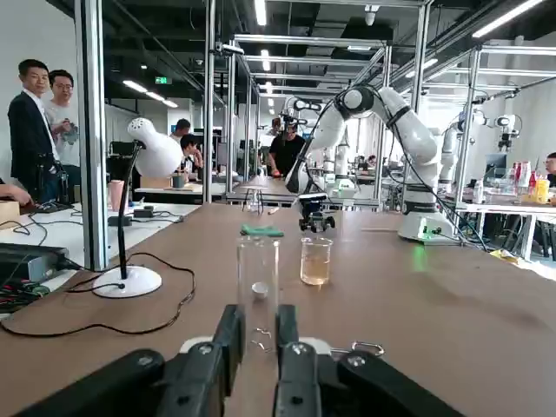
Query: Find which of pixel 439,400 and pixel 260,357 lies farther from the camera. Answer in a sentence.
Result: Between pixel 260,357 and pixel 439,400, the one that lies farther from the camera is pixel 260,357.
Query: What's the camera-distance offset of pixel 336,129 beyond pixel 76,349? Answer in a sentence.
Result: Measured from the camera, pixel 336,129 sits behind pixel 76,349 by 86.5 centimetres.
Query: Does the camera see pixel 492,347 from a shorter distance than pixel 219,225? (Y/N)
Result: Y.
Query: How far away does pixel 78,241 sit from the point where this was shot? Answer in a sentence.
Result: Pixel 78,241 lies at roughly 110.9 centimetres from the camera.
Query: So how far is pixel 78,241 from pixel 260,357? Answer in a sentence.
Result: The distance of pixel 78,241 from pixel 260,357 is about 116.7 centimetres.
